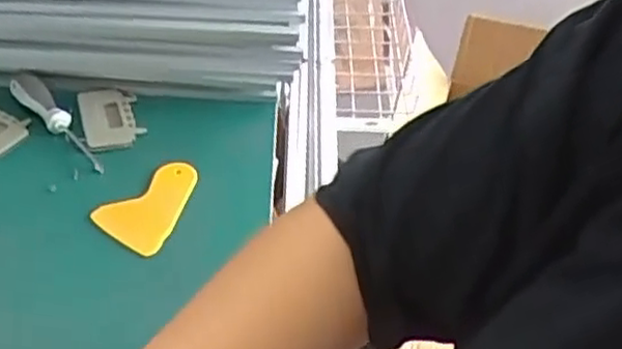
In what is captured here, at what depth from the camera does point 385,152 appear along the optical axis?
411 millimetres

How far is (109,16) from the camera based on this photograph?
0.675 metres

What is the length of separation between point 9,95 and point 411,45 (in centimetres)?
77.8

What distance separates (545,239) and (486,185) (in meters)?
0.039

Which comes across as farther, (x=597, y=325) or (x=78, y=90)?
(x=78, y=90)

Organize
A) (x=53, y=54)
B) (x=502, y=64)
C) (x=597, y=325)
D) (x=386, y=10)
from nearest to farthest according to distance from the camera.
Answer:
(x=597, y=325) < (x=53, y=54) < (x=386, y=10) < (x=502, y=64)

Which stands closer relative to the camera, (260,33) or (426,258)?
(426,258)

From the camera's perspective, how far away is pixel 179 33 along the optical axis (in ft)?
2.247

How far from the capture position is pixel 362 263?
395 millimetres

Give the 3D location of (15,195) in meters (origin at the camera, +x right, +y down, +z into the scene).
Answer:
(-0.259, 0.018, 0.631)

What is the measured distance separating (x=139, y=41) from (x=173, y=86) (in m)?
0.057

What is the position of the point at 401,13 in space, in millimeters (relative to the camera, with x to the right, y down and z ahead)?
(155, -275, 1264)

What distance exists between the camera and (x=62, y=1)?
666 millimetres

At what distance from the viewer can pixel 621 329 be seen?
253mm

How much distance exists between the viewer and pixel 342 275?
42.3 cm

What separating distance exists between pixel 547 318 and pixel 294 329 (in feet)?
0.540

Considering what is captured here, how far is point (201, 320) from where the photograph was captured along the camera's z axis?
0.401m

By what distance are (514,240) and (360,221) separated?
0.327 ft

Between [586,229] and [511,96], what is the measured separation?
69 mm

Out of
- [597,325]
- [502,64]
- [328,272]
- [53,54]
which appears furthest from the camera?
[502,64]

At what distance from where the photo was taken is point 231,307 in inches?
16.04

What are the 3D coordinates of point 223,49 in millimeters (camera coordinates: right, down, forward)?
(-83, -119, 693)

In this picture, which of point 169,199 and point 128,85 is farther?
point 128,85
